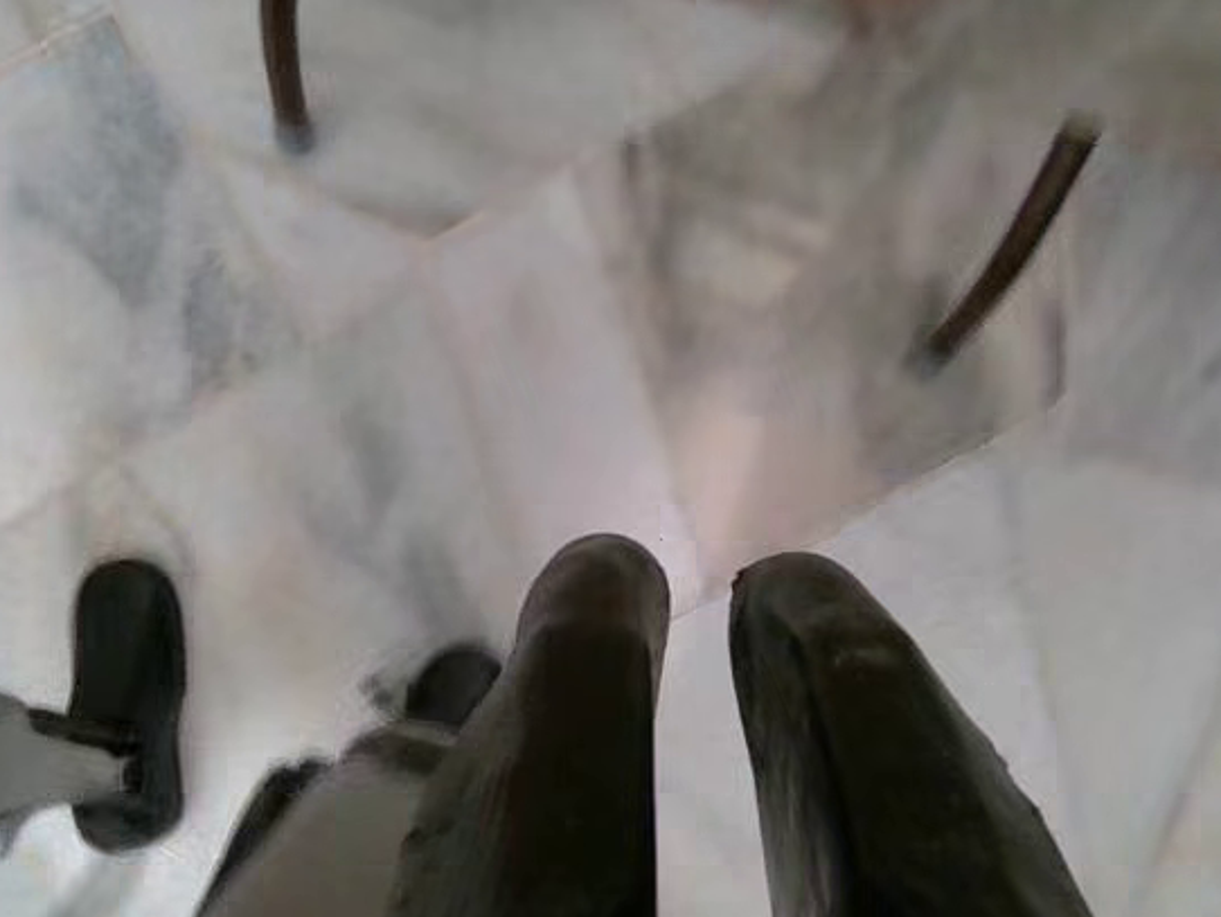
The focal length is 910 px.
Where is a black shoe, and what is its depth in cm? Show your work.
Position in the image: (125, 704)
Endpoints: (118, 851), (128, 562)
Apparent size = sqrt((128 - 118)^2 + (851 - 562)^2) = 289 px
Real size ≈ 19.3 cm
Depth = focal length * real size / apparent size = 910 * 19.3 / 289 = 60.8 cm
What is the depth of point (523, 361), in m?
0.634
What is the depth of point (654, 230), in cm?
64.1
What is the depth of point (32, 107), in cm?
59.9
